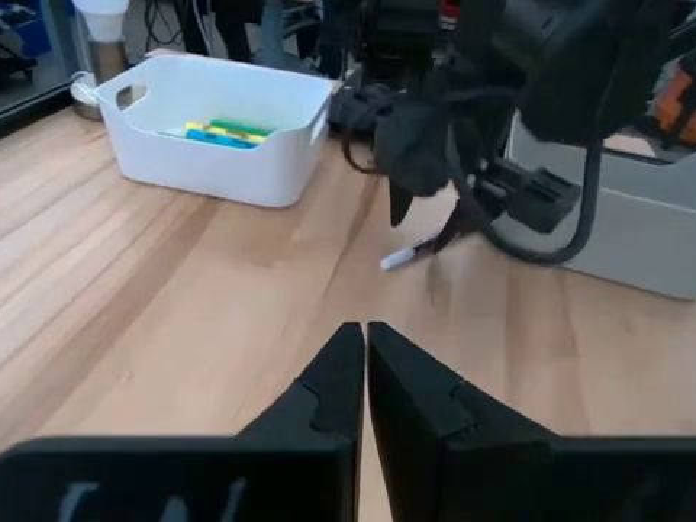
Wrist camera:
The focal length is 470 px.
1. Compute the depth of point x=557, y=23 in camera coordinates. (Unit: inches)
approx. 8.4 inches
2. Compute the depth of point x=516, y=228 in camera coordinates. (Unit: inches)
approx. 15.7 inches
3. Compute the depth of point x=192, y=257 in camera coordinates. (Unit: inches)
approx. 14.4 inches
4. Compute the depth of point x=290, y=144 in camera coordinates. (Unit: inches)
approx. 15.6 inches
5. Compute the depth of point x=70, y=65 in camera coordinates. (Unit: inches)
approx. 96.7 inches
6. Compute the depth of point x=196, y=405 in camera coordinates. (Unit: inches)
approx. 10.5 inches
